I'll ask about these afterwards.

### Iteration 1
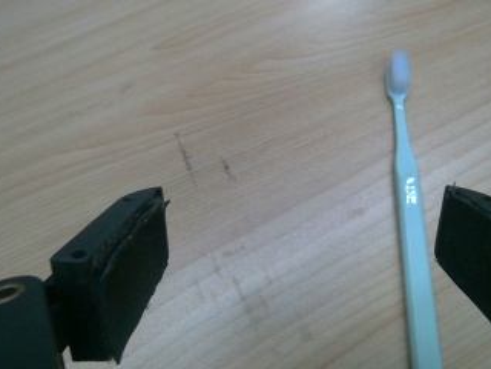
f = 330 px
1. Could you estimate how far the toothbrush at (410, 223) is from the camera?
Estimated at 7 in.
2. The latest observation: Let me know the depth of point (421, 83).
It's roughly 8 in from the lens.

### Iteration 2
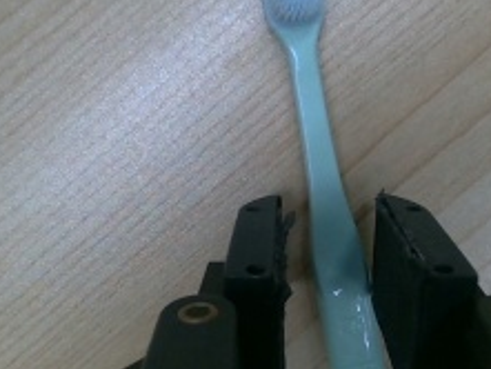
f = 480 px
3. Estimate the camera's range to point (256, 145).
Close to 4 in.
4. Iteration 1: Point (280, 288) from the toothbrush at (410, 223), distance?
Approximately 3 in.
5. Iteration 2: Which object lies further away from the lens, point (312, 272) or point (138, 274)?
Point (138, 274) lies farther out.
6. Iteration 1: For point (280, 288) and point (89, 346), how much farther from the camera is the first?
Around 4 in, I think.
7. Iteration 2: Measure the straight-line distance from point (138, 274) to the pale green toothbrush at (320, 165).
Approximately 2 in.
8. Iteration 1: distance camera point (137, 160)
Point (137, 160) sits about 8 in away.
